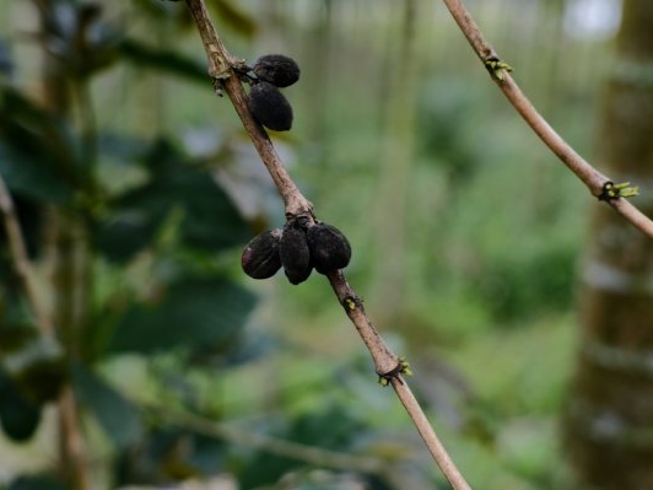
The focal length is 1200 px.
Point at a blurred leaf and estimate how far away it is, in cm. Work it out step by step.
Location: (167, 197)
Endpoints: (98, 226), (232, 203)
Apparent size = √((232 - 98)² + (226 - 203)²) = 136 px
True size ≈ 6.5 cm
Depth = focal length × true size / apparent size = 1200 × 6.5 / 136 = 57.4 cm
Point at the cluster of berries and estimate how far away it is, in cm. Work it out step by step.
Location: (296, 251)
Endpoints: (242, 258), (349, 245)
Apparent size = √((349 - 242)² + (258 - 245)²) = 108 px
True size ≈ 2.9 cm
Depth = focal length × true size / apparent size = 1200 × 2.9 / 108 = 32.2 cm
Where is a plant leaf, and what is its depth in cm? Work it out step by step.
Location: (185, 317)
Endpoints: (112, 339), (254, 297)
Apparent size = √((254 - 112)² + (339 - 297)²) = 148 px
True size ≈ 7.1 cm
Depth = focal length × true size / apparent size = 1200 × 7.1 / 148 = 57.6 cm
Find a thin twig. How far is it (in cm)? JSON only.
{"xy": [1, 203], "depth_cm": 46.8}
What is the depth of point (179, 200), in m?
0.57
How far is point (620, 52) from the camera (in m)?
0.73
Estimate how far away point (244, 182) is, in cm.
56.6
